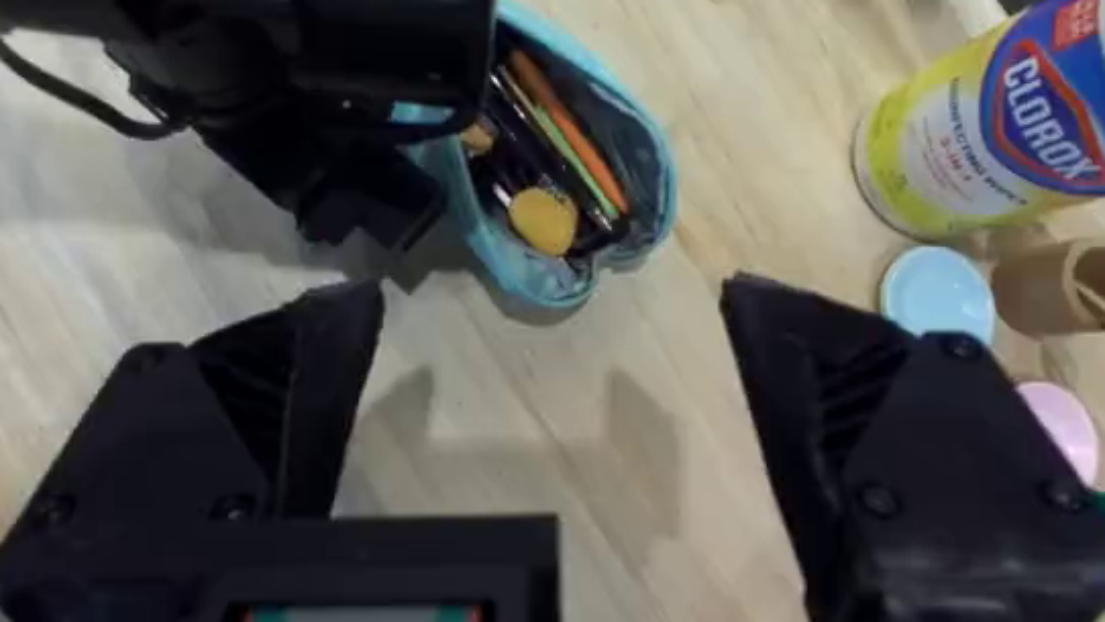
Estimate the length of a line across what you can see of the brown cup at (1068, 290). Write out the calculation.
Actual size ≈ 5.5 cm
Edges: (1060, 242), (1075, 331)
Size in the image = √((1075 − 1060)² + (331 − 242)²) = 90 px
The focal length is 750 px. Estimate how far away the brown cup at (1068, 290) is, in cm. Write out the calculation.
Distance = focal length × actual size / size in the image = 750 × 5.5 / 90 = 45.8 cm
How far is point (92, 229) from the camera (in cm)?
40.6
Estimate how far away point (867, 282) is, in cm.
48.7
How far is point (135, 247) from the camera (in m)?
0.408
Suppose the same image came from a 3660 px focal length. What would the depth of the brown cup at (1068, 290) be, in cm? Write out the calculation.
Distance = focal length × actual size / size in the image = 3660 × 5.5 / 90 = 223.7 cm
